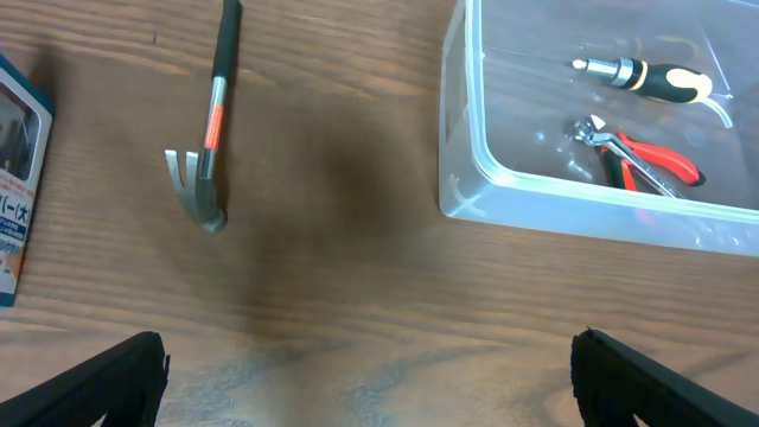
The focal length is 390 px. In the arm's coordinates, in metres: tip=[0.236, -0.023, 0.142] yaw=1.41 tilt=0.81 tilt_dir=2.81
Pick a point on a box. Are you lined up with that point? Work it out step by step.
Box: at (25, 106)
Where the gripper would land if it went straight down: (334, 350)
Error right in the image ≈ -0.195 m
Error up in the image ≈ 0.136 m
Image right, in the arm's axes = (cos(yaw), sin(yaw)) = (cos(1.41), sin(1.41)) = (0.160, 0.987)
Image up, in the arm's axes = (-sin(yaw), cos(yaw)) = (-0.987, 0.160)
Move = error right * image right + error up * image up = -0.195 * (0.160, 0.987) + 0.136 * (-0.987, 0.160) = (-0.165, -0.171) m
Goal = tip + move = (0.236, -0.023) + (-0.165, -0.171) = (0.071, -0.194) m
Distance to move = sqrt((-0.165)^2 + (-0.171)^2) = 0.238 m
Lined up (within 0.02 m)? 0.238 >= 0.02, so no
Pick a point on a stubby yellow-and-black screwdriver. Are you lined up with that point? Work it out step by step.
Stubby yellow-and-black screwdriver: at (665, 82)
Where the gripper would land if it went straight down: (334, 350)
Error right in the image ≈ 0.271 m
Error up in the image ≈ 0.220 m
Image right, in the arm's axes = (cos(yaw), sin(yaw)) = (cos(1.41), sin(1.41)) = (0.160, 0.987)
Image up, in the arm's axes = (-sin(yaw), cos(yaw)) = (-0.987, 0.160)
Move = error right * image right + error up * image up = 0.271 * (0.160, 0.987) + 0.220 * (-0.987, 0.160) = (-0.174, 0.303) m
Goal = tip + move = (0.236, -0.023) + (-0.174, 0.303) = (0.062, 0.280) m
Distance to move = sqrt((-0.174)^2 + 0.303^2) = 0.349 m
Lined up (within 0.02 m)? 0.349 >= 0.02, so no
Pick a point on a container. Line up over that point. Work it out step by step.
Container: at (523, 176)
Where the gripper would land if it went straight down: (334, 350)
Error right in the image ≈ 0.080 m
Error up in the image ≈ 0.081 m
Image right, in the arm's axes = (cos(yaw), sin(yaw)) = (cos(1.41), sin(1.41)) = (0.160, 0.987)
Image up, in the arm's axes = (-sin(yaw), cos(yaw)) = (-0.987, 0.160)
Move = error right * image right + error up * image up = 0.080 * (0.160, 0.987) + 0.081 * (-0.987, 0.160) = (-0.067, 0.092) m
Goal = tip + move = (0.236, -0.023) + (-0.067, 0.092) = (0.169, 0.069) m
Distance to move = sqrt((-0.067)^2 + 0.092^2) = 0.114 m
Lined up already (within 0.02 m)? 0.114 >= 0.02, so no
